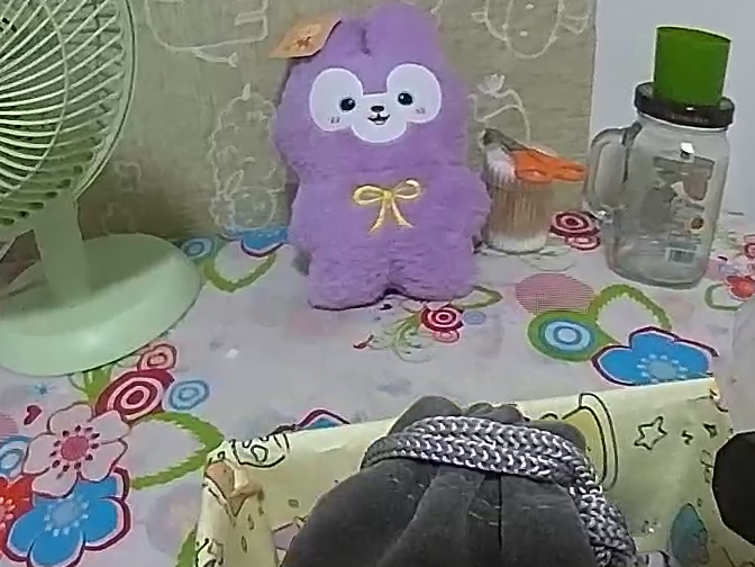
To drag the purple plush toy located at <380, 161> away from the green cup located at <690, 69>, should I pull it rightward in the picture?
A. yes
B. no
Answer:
B
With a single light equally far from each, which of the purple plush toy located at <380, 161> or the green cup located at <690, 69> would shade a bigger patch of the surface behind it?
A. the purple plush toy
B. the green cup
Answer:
A
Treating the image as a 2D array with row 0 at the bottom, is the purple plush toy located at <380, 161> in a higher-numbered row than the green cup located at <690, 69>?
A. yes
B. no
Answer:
B
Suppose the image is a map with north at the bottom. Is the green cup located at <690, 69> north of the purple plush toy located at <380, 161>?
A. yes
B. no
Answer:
B
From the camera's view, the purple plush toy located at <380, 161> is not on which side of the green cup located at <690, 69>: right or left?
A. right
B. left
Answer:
A
